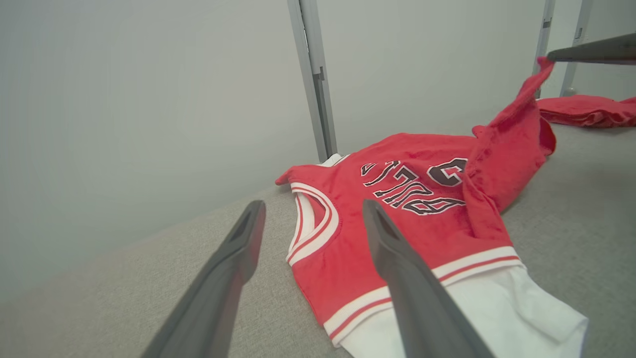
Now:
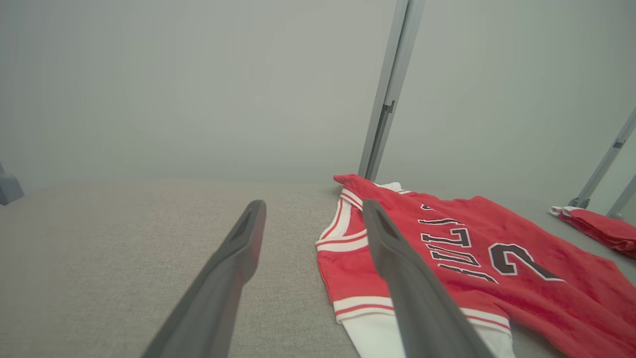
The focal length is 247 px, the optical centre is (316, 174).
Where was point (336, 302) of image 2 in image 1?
[326, 323]
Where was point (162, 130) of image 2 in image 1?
[93, 198]
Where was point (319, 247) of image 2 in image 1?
[292, 260]
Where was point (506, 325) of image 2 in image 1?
[511, 255]
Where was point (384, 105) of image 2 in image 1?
[314, 74]
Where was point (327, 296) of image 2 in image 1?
[315, 317]
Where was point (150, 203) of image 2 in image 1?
[95, 293]
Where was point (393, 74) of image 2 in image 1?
[307, 37]
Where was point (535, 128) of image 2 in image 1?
[465, 35]
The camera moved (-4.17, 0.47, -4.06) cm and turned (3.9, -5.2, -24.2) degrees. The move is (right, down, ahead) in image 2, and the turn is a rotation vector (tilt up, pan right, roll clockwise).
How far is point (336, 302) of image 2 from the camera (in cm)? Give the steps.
Same point in image 1: (326, 323)
Lens distortion: small
Without the rotation = (326, 323) rotated by (-3.9, 5.2, 24.2) degrees = (281, 341)
Shift in x = 281 − 336 = -55 px
Pixels from centre = 281 − 316 = -35 px
Depth = (focal length × move right − pixels from centre × move ahead) / shift = (247 × (-4.17) − (-35) × (-4.06)) / (-55) = (-1029.99 − 142.1) / (-55) = -1172.09 / (-55) = 21.3 cm
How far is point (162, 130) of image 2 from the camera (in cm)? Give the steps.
Same point in image 1: (93, 198)
Lens distortion: too large to triangulate
Estimated depth ≈ 60.1 cm
